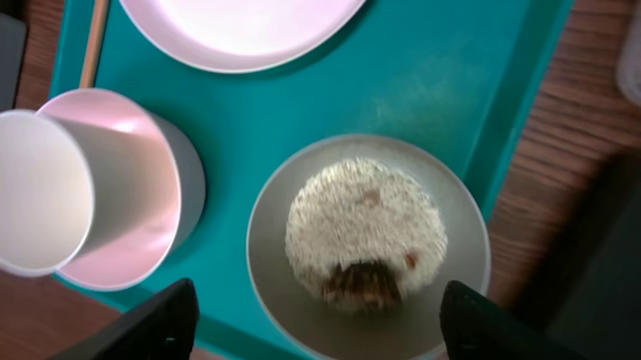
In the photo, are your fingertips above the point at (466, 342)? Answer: Yes.
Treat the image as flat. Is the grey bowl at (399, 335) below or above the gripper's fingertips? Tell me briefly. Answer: In the image, the grey bowl at (399, 335) is below the gripper's fingertips.
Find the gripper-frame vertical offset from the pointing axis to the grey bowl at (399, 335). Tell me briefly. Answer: Move the gripper 75 mm down.
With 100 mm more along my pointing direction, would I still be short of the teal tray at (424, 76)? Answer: Yes.
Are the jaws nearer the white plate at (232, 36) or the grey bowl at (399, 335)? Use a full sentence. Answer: Comparing the white plate with the grey bowl, the fingertips are nearer to the grey bowl.
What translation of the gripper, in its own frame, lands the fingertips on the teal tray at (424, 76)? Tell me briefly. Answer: You'd move 62 mm right, 47 mm up and 128 mm forward.
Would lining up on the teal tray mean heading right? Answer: Yes.
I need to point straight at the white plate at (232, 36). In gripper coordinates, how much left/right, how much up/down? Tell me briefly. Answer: Go 55 mm left and 68 mm up.
